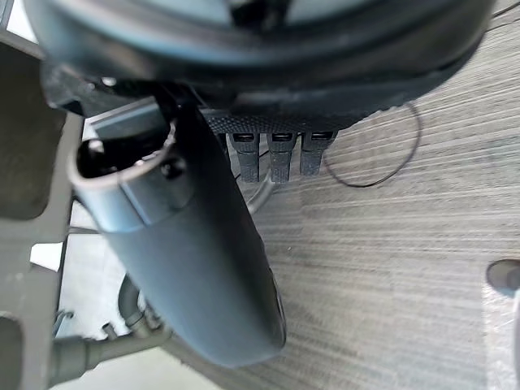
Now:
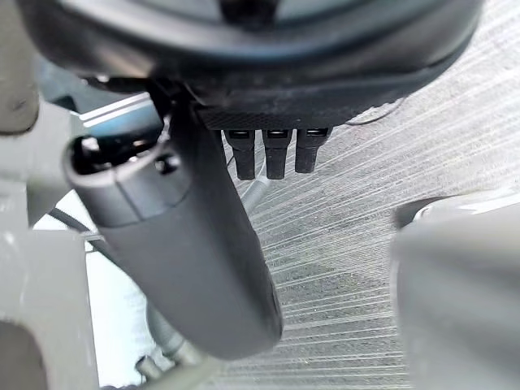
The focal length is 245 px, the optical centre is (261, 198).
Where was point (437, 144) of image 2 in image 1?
[401, 226]
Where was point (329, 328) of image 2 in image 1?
hidden
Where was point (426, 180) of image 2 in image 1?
[380, 253]
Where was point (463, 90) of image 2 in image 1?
[443, 187]
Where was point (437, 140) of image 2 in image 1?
[403, 222]
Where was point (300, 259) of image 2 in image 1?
hidden
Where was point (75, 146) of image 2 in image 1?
on the gripper
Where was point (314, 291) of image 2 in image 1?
hidden
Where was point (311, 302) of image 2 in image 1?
hidden
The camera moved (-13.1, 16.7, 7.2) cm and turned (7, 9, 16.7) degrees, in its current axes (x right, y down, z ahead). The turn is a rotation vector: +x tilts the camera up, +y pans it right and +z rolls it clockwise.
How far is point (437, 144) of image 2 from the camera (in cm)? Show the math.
In image 1: (401, 226)
Lens distortion: small
With the camera's turn undone = (401, 226) rotated by (-7, -9, -16.7) degrees = (362, 219)
Parallax in x = 362 - 437 = -75 px
Pixels from centre = 362 - 261 = 101 px
Depth = (focal length * move right - pixels from centre * move ahead) / parallax = (245 * (-13.1) - 101 * 7.2) / (-75) = (-3209.5 - 727.2) / (-75) = -3936.7 / (-75) = 52.5 cm
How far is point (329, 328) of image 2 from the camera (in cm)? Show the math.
In image 1: hidden, so can't triangulate
Depth: about 63.7 cm
